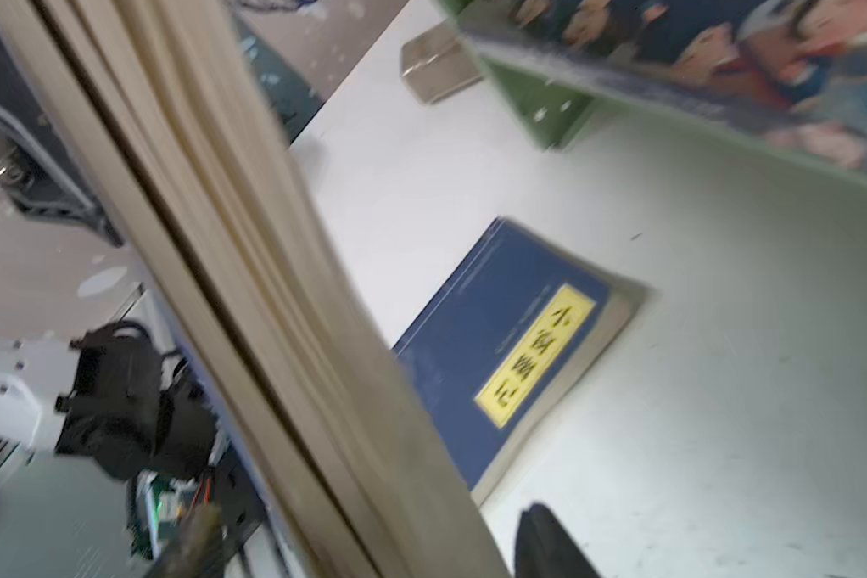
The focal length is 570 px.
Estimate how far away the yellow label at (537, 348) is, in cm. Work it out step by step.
Actual size ≈ 9.3 cm
Endpoints: (487, 415), (580, 293)
Size in the image = √((580 − 487)² + (415 − 293)²) = 153 px
Depth = focal length × actual size / size in the image = 570 × 9.3 / 153 = 34.6 cm
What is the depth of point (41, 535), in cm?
61.8
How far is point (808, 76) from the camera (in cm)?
20.5
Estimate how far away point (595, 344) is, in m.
0.348
